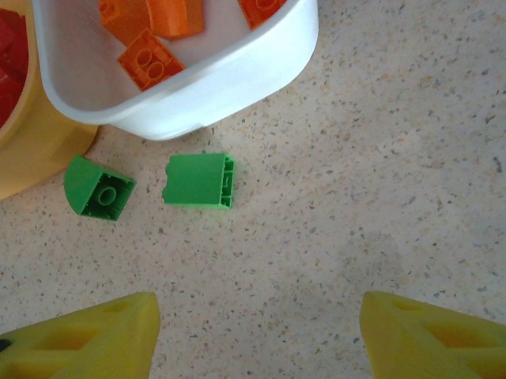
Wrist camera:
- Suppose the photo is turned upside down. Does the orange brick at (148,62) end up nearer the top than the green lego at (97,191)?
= no
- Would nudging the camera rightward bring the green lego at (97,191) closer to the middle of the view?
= no
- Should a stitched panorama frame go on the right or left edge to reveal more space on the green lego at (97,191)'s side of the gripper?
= left
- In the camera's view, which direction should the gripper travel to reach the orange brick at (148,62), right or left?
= left
